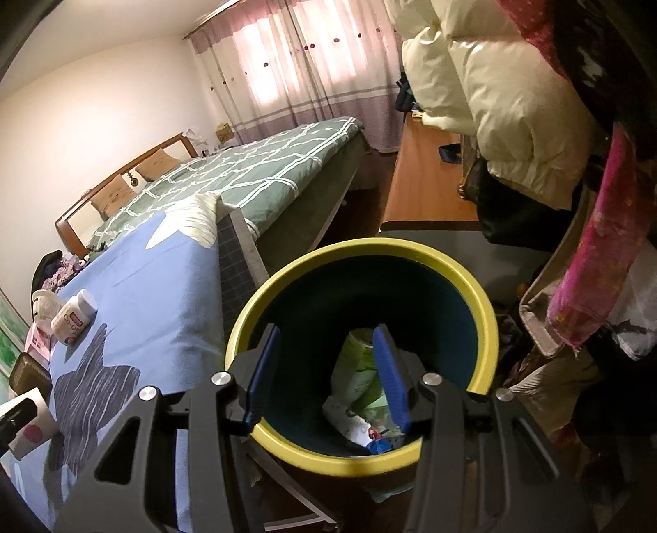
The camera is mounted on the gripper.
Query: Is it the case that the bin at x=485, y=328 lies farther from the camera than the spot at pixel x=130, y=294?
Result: No.
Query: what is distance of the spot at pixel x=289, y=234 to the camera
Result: 990 millimetres.
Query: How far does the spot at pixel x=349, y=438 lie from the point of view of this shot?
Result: 289 millimetres.
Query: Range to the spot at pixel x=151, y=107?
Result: 2051 millimetres.
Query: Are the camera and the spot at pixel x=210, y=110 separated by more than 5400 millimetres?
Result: No.
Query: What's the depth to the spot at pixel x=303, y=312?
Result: 301 millimetres.
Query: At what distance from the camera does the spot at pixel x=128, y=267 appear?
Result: 313 millimetres.
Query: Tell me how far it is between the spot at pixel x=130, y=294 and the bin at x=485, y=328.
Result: 386 millimetres.
